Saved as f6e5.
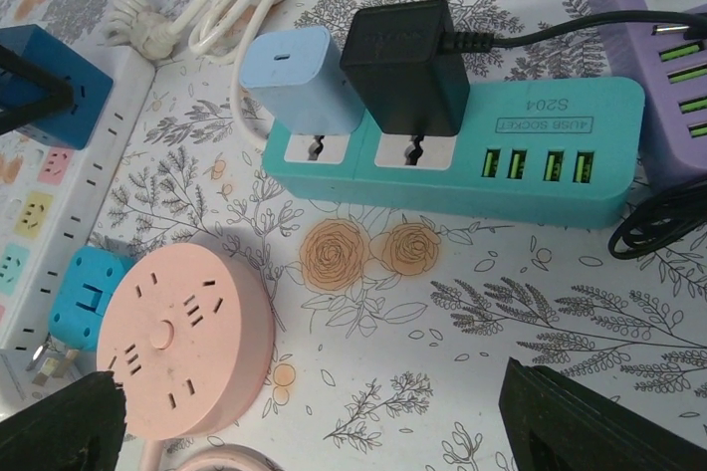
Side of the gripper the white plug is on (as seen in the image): left
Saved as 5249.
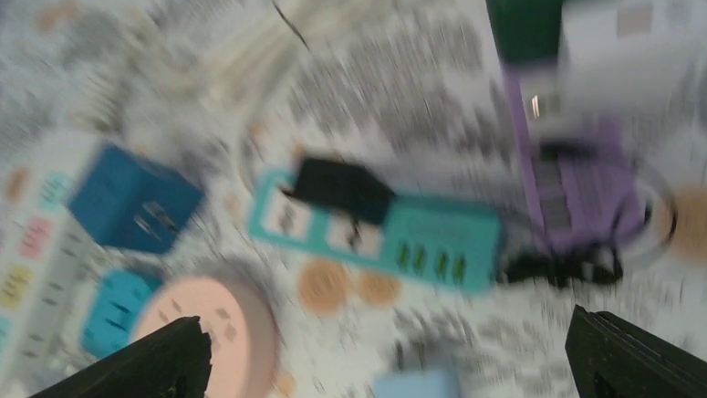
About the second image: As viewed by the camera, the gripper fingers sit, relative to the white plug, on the left.
